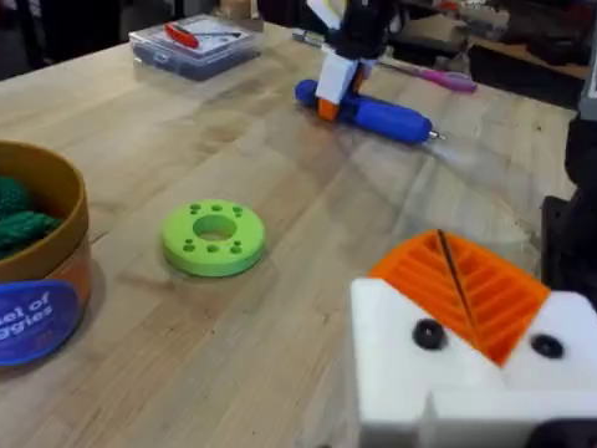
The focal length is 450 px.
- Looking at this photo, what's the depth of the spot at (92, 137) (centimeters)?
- 53.9 cm
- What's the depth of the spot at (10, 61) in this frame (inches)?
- 101.7 in
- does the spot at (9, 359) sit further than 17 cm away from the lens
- yep
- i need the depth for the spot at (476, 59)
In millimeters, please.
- 1798 mm
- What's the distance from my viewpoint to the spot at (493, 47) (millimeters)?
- 1802 mm
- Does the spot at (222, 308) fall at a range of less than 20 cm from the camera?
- nope
